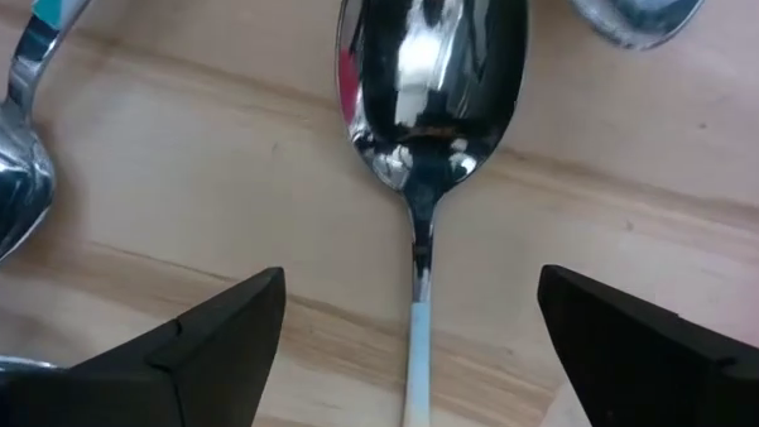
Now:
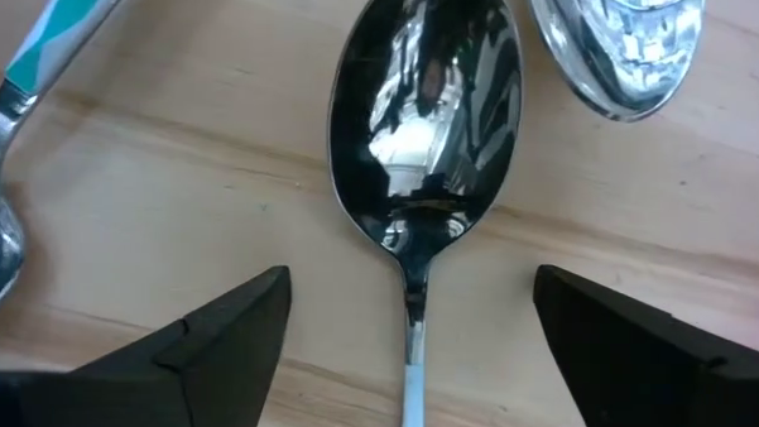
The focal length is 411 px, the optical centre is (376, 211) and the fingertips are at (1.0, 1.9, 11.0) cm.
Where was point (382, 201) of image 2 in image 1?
[387, 130]
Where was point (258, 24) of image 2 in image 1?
out of view
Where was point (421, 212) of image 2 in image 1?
[426, 141]
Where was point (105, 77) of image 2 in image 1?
[126, 18]
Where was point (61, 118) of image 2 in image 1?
[85, 57]
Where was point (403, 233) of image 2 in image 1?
[408, 165]
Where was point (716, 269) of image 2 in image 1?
[729, 216]
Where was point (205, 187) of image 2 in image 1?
[219, 125]
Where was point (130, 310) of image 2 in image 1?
[154, 245]
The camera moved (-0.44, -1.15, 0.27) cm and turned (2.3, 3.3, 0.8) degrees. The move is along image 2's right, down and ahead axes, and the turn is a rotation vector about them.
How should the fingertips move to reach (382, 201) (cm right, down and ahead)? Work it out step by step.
In image 1: (387, 130)
Lens distortion: small
Corrected for the turn = (387, 130) rotated by (-2.3, -3.3, -0.8) degrees = (362, 147)
Parallax in y = 147 - 201 = -54 px
Pixels from centre = 147 - 211 = -64 px
Depth = (focal length * move down - pixels from centre * move ahead) / parallax = (411 * (-1.15) - (-64) * 0.27) / (-54) = (-472.65 - (-17.28)) / (-54) = -455.37 / (-54) = 8.4 cm
Right of the camera = (x - centre x) * depth / focal length = (382 - 376) * 8.4 / 411 = 0.1 cm
Down from the camera = (y - centre y) * depth / focal length = (201 - 211) * 8.4 / 411 = -0.2 cm
From the fingertips = (right, down, depth) - fingertips = (0.1, -0.2, 8.4) - (1.0, 1.9, 11.0) = (-0.9, -2.1, -2.6) cm
Would the fingertips close on that exact spot? no
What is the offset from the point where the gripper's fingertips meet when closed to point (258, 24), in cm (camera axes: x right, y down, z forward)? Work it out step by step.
In image 1: out of view, so can't triangulate
Depth ~ 9.3 cm
Right of the camera = (x - centre x) * depth / focal length = (258 - 376) * 9.3 / 411 = -2.7 cm
Down from the camera = (y - centre y) * depth / focal length = (24 - 211) * 9.3 / 411 = -4.2 cm
From the fingertips = (right, down, depth) - fingertips = (-2.7, -4.2, 9.3) - (1.0, 1.9, 11.0) = (-3.7, -6.1, -1.7) cm
Would the fingertips close on that exact spot? no
